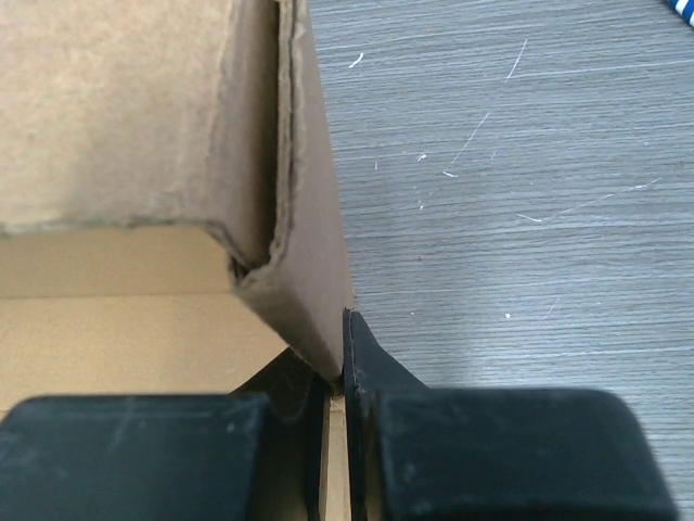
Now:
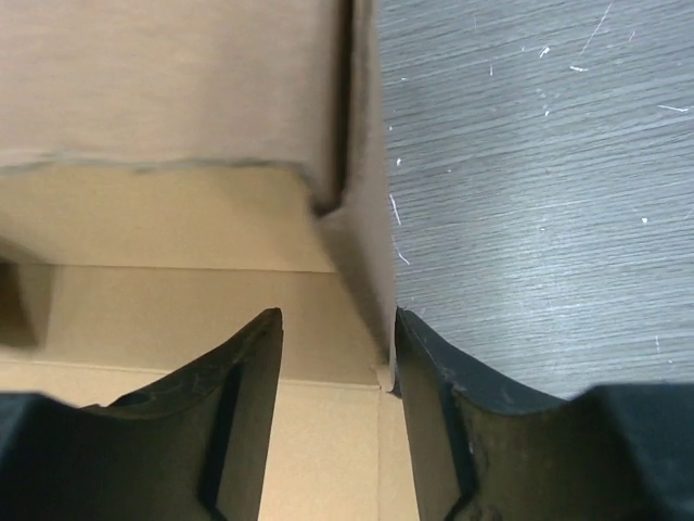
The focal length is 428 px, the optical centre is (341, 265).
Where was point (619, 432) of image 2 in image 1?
on the gripper
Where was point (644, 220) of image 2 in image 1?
[507, 316]
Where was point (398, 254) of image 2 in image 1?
hidden
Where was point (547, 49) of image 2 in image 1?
[424, 155]
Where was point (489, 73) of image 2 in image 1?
[374, 167]
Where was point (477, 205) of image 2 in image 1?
[352, 282]
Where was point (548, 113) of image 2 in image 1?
[422, 207]
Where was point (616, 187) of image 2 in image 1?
[481, 280]
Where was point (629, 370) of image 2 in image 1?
hidden
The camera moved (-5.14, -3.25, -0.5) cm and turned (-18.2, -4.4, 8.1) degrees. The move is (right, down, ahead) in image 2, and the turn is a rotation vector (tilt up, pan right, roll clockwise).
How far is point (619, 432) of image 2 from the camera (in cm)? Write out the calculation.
Same point in image 1: it moves with the camera, so can't triangulate
Depth: about 3.5 cm
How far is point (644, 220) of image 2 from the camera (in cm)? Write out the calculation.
Same point in image 1: (507, 316)
Lens distortion: small
Without the rotation = (507, 316) rotated by (18.2, 4.4, -8.1) degrees = (546, 150)
Disparity in x = 546 - 644 = -98 px
Pixels from centre = 546 - 341 = 205 px
Depth = (focal length * move right - pixels from centre * move ahead) / disparity = (428 * (-5.14) - 205 * (-0.5)) / (-98) = (-2199.92 - (-102.5)) / (-98) = -2097.42 / (-98) = 21.4 cm
